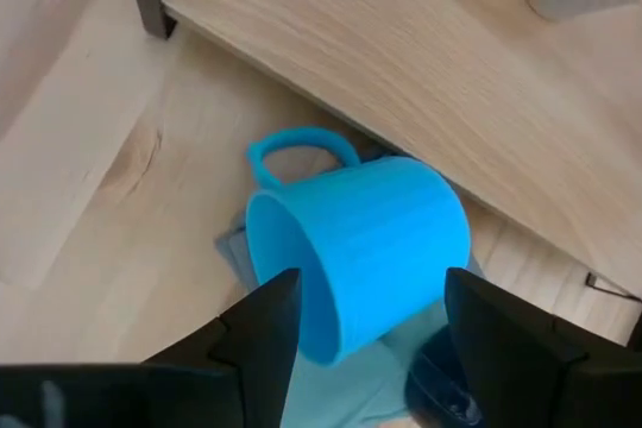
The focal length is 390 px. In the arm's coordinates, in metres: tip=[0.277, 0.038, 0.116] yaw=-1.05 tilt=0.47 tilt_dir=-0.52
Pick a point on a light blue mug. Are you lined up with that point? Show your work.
Light blue mug: pixel (363, 225)
Spot straight below the gripper: (327, 253)
Error right in the picture ≈ 0.019 m
Error up in the picture ≈ 0.009 m
Picture right, in the arm's axes = (cos(yaw), sin(yaw)) = (cos(-1.05), sin(-1.05)) = (0.498, -0.867)
Picture up, in the arm's axes = (-sin(yaw), cos(yaw)) = (0.867, 0.498)
Move = error right × picture right + error up × picture up = 0.019 × (0.498, -0.867) + 0.009 × (0.867, 0.498) = (0.017, -0.012) m
Goal = tip + move = (0.277, 0.038) + (0.017, -0.012) = (0.294, 0.026) m
Distance to move = √(0.017² + (-0.012)²) = 0.021 m
Lined up (within 0.02 m)? 0.021 ≥ 0.02, so no
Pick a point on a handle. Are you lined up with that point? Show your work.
Handle: pixel (310, 136)
Spot straight below the gripper: (327, 253)
Error right in the picture ≈ 0.024 m (measured in the arm's xy plane; from this camera angle, the point appears left of the landing spot)
Error up in the picture ≈ 0.051 m
Picture right, in the arm's axes = (cos(yaw), sin(yaw)) = (cos(-1.05), sin(-1.05)) = (0.498, -0.867)
Picture up, in the arm's axes = (-sin(yaw), cos(yaw)) = (0.867, 0.498)
Move = error right × picture right + error up × picture up = 0.024 × (0.498, -0.867) + 0.051 × (0.867, 0.498) = (0.056, 0.005) m
Goal = tip + move = (0.277, 0.038) + (0.056, 0.005) = (0.333, 0.043) m
Distance to move = √(0.056² + 0.005²) = 0.056 m
Lined up (within 0.02 m)? 0.056 ≥ 0.02, so no
